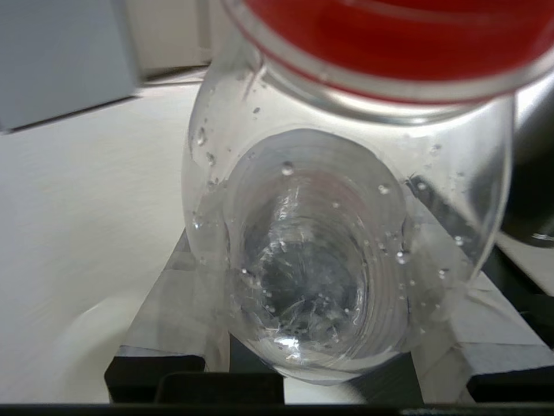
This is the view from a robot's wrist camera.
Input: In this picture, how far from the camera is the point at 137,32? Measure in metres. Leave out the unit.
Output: 1.660
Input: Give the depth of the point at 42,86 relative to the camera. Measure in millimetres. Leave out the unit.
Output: 1565
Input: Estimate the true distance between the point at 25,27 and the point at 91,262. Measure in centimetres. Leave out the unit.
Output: 143.8
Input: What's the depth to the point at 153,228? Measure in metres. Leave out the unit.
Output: 0.436
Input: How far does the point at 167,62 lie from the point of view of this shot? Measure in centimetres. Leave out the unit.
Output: 183.2
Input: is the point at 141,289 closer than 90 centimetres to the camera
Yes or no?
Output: Yes.
